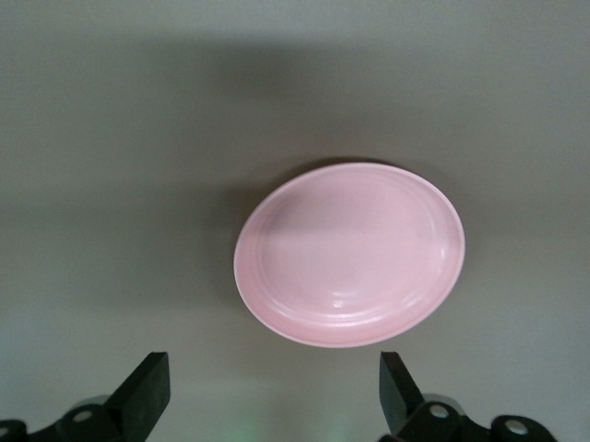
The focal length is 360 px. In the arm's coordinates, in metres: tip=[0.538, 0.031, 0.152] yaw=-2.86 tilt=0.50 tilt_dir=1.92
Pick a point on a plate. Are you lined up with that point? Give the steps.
Plate: at (348, 254)
Spot straight below the gripper: (276, 202)
Offset right in the picture: about 0.064 m
Offset up in the picture: about -0.061 m
Picture right, in the arm's axes = (cos(yaw), sin(yaw)) = (cos(-2.86), sin(-2.86)) = (-0.961, -0.278)
Picture up, in the arm's axes = (-sin(yaw), cos(yaw)) = (0.278, -0.961)
Move = offset right * picture right + offset up * picture up = 0.064 * (-0.961, -0.278) + (-0.061) * (0.278, -0.961) = (-0.078, 0.041) m
Target = tip + move = (0.538, 0.031) + (-0.078, 0.041) = (0.460, 0.072) m
Distance to move = sqrt((-0.078)^2 + 0.041^2) = 0.088 m
Lined up (within 0.02 m)? 0.088 >= 0.02, so no
